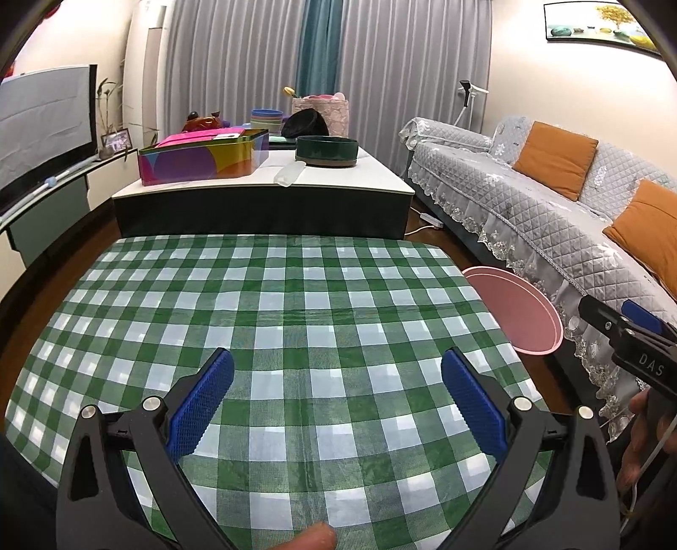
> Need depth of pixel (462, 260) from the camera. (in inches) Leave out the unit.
42.7
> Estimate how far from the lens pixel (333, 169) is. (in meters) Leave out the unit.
0.507
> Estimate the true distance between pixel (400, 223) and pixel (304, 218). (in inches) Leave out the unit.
6.8
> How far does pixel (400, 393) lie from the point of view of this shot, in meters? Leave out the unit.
0.229
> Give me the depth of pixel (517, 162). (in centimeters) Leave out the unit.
121.1
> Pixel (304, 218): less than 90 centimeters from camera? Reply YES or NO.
YES.
